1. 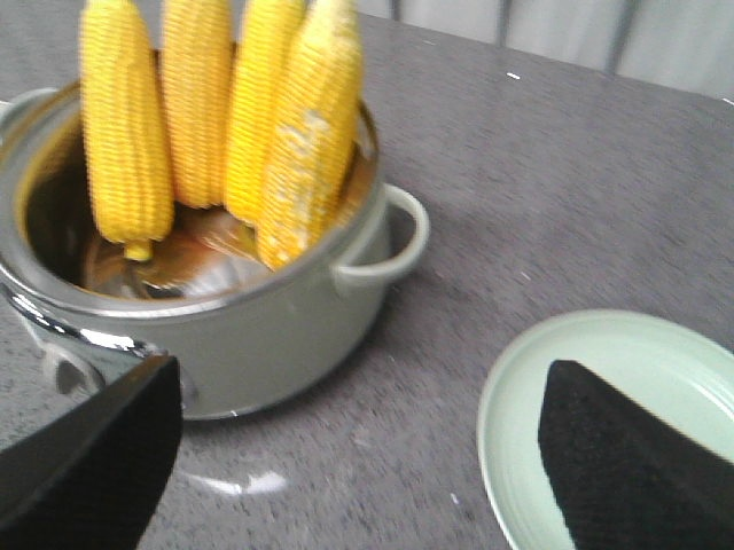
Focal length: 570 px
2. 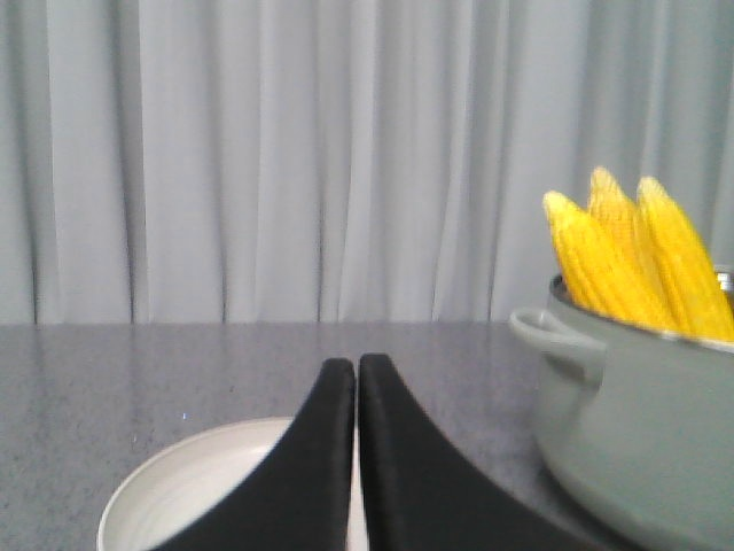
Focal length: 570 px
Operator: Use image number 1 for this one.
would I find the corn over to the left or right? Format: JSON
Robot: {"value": "left"}
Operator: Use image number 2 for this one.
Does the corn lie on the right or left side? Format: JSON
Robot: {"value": "right"}
